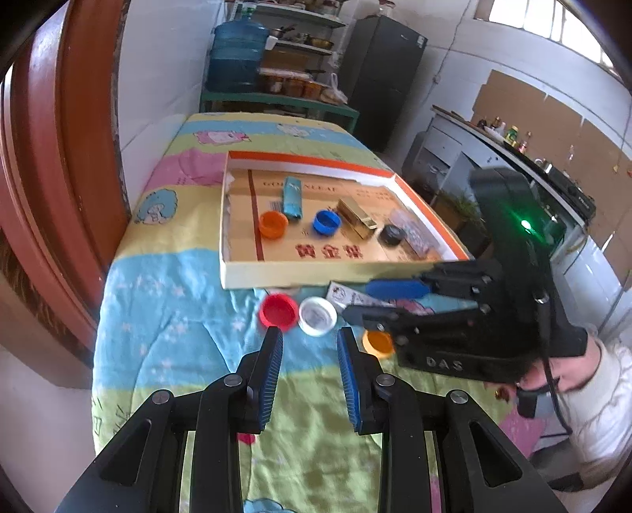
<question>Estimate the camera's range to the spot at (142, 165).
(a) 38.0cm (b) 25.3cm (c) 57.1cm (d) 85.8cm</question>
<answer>b</answer>
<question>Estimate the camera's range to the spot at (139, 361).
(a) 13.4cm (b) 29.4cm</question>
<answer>a</answer>
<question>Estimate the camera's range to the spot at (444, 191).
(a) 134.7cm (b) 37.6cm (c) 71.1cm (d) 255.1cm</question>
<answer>a</answer>
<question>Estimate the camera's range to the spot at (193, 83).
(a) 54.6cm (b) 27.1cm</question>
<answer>a</answer>
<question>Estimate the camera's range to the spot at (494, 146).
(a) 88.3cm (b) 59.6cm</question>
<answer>a</answer>
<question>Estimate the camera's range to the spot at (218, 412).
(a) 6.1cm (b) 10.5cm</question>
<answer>a</answer>
